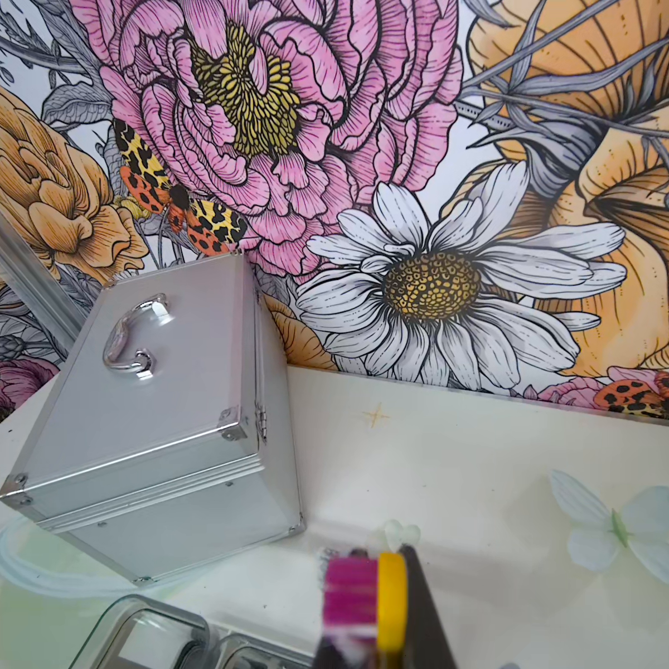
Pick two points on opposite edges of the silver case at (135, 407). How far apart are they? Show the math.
Physical span ~ 26.2 cm
Opposite edges: (99, 300), (190, 568)
Span in the image = sqrt((190 - 99)**2 + (568 - 300)**2) = 283 px
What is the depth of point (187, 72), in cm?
32.1
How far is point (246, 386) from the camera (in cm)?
28.8
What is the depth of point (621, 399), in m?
0.410
